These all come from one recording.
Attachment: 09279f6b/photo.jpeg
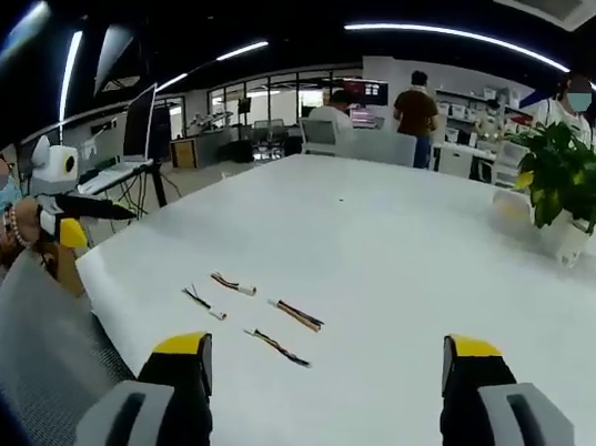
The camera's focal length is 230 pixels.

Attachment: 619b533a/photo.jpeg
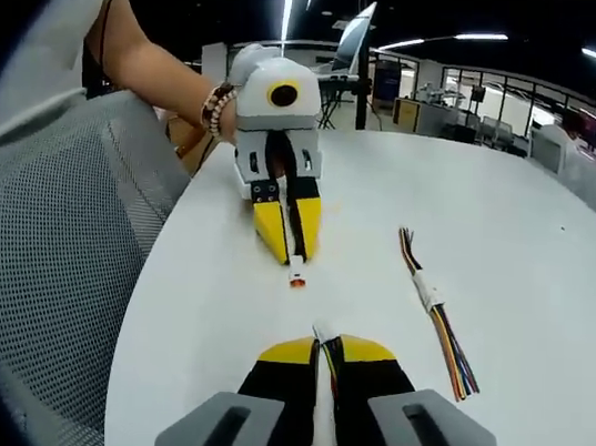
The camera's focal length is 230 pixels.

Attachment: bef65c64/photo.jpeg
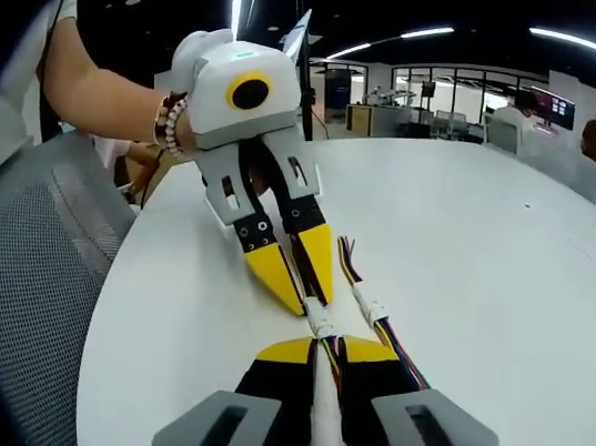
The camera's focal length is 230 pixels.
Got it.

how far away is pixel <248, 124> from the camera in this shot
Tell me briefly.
That's 14.7 cm.
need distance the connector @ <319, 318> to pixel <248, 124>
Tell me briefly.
Around 13.4 cm.
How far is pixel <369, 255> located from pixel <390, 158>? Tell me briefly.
My estimate is 35.8 cm.
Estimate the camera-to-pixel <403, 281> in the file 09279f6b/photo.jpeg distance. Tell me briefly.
Close to 32.2 cm.
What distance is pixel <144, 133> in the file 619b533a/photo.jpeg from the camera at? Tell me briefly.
Its depth is about 25.0 cm.
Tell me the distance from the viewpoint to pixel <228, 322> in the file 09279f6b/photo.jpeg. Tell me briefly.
Its depth is about 27.3 cm.
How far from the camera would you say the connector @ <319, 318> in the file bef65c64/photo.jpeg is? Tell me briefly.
The camera is 13.3 cm from the connector @ <319, 318> in the file bef65c64/photo.jpeg.
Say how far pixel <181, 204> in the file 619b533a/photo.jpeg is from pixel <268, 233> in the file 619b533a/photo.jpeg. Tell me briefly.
About 15.2 cm, straight-line.
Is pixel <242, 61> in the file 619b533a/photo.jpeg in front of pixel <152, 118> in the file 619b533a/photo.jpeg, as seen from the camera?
Yep
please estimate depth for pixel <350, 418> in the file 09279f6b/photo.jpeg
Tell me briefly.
15.4 cm, roughly.
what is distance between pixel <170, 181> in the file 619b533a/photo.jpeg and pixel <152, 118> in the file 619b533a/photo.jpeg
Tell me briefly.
Best guess: 10.4 cm.
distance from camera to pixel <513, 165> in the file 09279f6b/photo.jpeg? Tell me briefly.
Estimated at 180.4 cm.
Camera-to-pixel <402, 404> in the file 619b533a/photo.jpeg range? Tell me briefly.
4.8 cm.
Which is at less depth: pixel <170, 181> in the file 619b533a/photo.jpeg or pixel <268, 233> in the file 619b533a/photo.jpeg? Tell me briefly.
The closer one is pixel <268, 233> in the file 619b533a/photo.jpeg.
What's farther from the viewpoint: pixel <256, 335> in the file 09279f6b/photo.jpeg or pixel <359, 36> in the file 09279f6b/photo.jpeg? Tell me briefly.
Probably pixel <359, 36> in the file 09279f6b/photo.jpeg.
